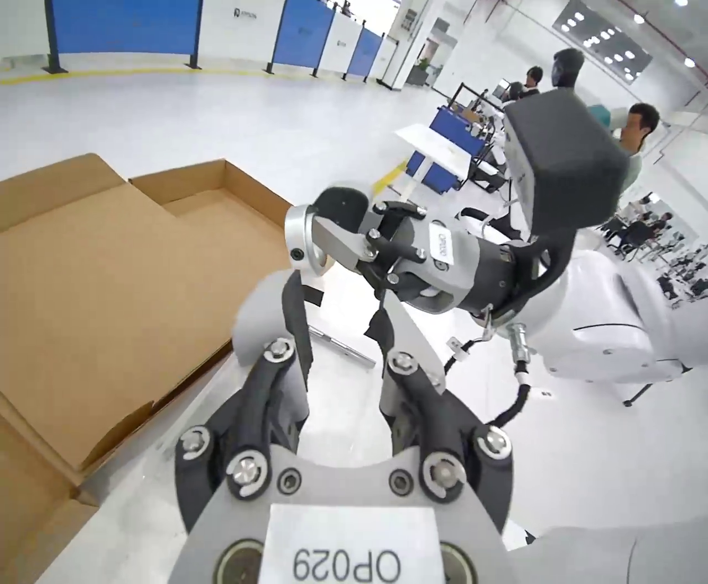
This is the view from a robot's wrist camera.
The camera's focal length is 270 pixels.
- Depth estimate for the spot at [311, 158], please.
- about 2.51 meters
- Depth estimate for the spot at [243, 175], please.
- about 0.56 meters
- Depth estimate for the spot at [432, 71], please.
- about 6.18 meters
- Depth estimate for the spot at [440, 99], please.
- about 6.61 meters
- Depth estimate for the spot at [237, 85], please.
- about 2.92 meters
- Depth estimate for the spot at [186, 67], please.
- about 2.72 meters
